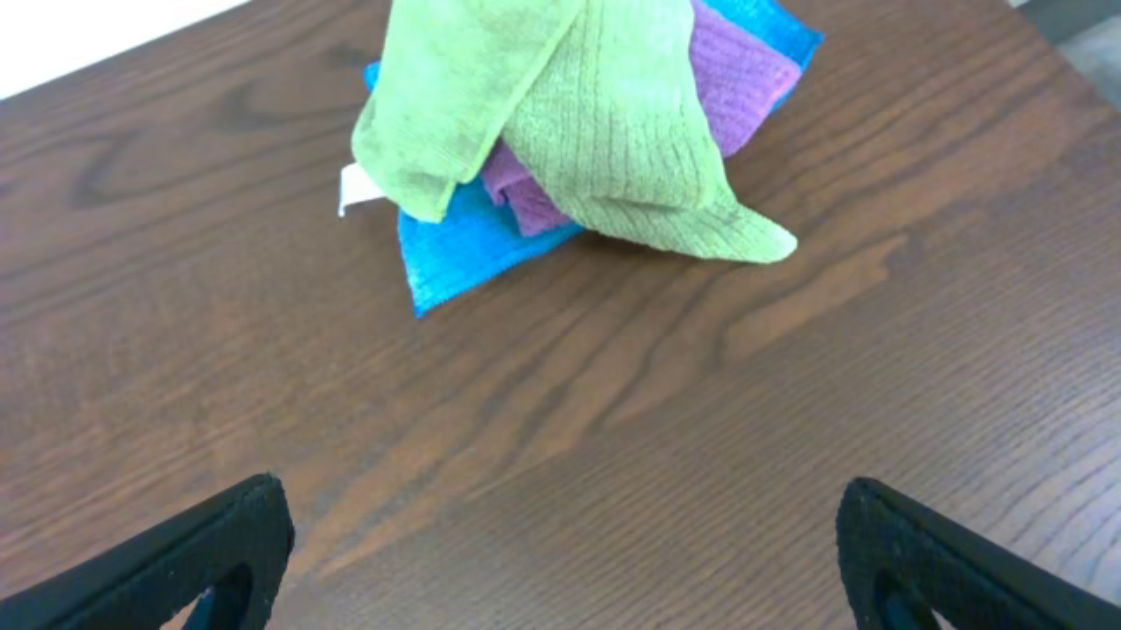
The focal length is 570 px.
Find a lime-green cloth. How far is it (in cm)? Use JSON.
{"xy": [468, 46], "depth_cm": 25.8}
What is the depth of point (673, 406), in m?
0.28
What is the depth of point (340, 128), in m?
0.33
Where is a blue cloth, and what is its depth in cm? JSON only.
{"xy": [461, 251], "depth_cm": 29.1}
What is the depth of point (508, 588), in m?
0.26
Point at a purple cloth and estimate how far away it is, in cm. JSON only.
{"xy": [745, 72], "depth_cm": 30.2}
